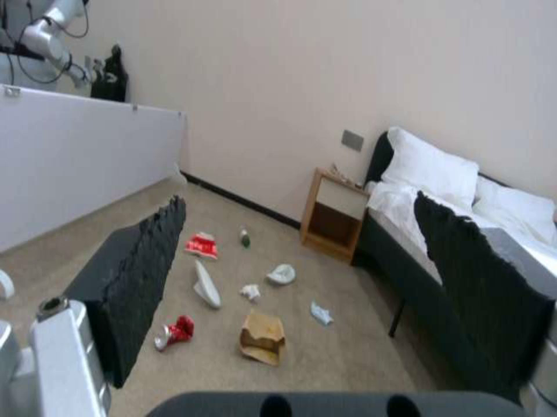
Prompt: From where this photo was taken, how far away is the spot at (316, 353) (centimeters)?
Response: 110.9

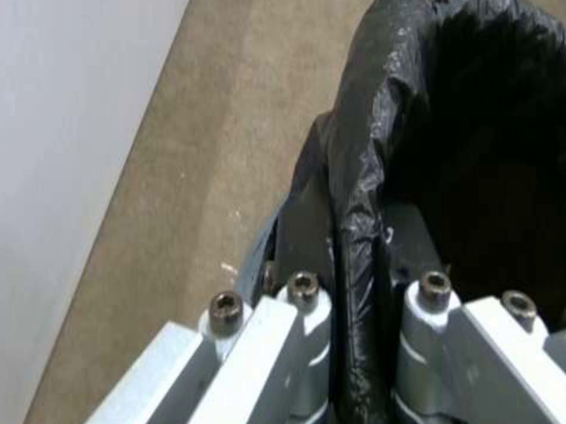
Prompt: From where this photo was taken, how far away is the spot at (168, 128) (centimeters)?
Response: 70.7

